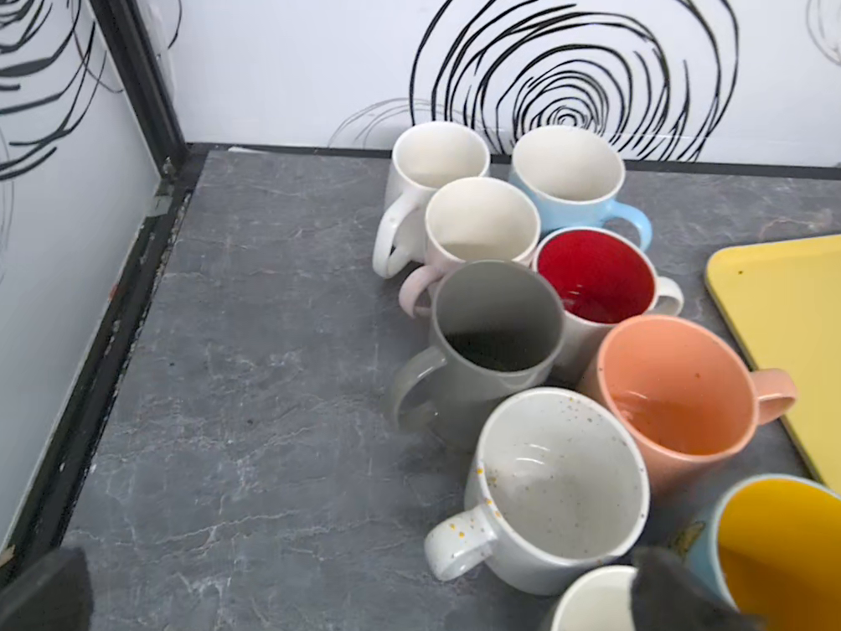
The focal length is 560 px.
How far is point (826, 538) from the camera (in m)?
0.275
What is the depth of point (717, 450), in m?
0.339
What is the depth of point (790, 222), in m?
0.522
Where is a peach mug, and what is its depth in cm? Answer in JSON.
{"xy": [670, 379], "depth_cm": 38.1}
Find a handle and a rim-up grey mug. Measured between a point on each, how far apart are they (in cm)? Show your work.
Handle: at (458, 543), depth: about 29.0 cm
Rim-up grey mug: at (441, 393), depth: about 36.2 cm
Offset across the image: about 5.6 cm
Depth offset = 36.2 - 29.0 = 7.2 cm
Total distance = sqrt(offset across the image^2 + depth offset^2) = sqrt(5.6^2 + 7.2^2) = 9.1 cm
